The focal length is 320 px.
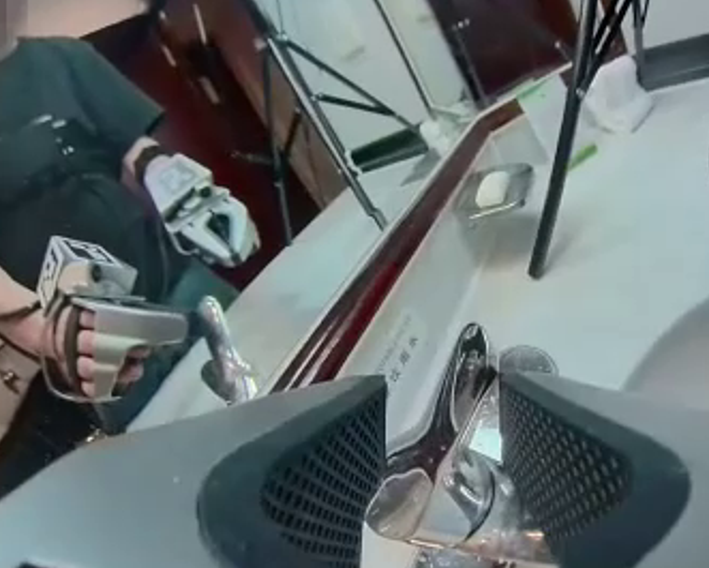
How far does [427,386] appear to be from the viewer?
11.83 inches

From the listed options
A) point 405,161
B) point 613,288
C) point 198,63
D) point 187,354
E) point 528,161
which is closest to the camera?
point 613,288

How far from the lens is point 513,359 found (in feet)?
0.86

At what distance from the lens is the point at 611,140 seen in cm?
38.7

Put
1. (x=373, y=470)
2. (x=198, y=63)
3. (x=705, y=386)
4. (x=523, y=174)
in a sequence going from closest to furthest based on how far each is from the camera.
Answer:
(x=373, y=470) < (x=705, y=386) < (x=523, y=174) < (x=198, y=63)

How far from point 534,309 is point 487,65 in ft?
2.09

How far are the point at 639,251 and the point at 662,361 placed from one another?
0.417ft

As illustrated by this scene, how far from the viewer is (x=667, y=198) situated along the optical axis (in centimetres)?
24.9

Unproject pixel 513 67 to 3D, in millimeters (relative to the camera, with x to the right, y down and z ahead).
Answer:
(349, -499, 573)

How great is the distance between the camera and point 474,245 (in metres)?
0.37

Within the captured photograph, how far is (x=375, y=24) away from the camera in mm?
658

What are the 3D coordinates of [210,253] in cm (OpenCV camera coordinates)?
(-20.0, -3.6, 45.3)

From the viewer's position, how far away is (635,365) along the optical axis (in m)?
0.19

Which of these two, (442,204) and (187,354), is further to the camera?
(187,354)

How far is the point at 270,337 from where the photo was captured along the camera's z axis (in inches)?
21.00

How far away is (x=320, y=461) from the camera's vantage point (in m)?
0.09

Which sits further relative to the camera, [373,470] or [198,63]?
[198,63]

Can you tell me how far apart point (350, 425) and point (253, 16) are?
2.263 ft

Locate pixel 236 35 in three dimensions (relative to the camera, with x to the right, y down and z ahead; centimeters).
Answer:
(-64.5, -114.6, 129.8)

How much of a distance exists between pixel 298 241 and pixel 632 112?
80.0 centimetres

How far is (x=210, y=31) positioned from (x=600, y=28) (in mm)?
1805

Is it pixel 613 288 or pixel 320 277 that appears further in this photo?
pixel 320 277

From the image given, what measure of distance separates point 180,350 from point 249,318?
0.20m
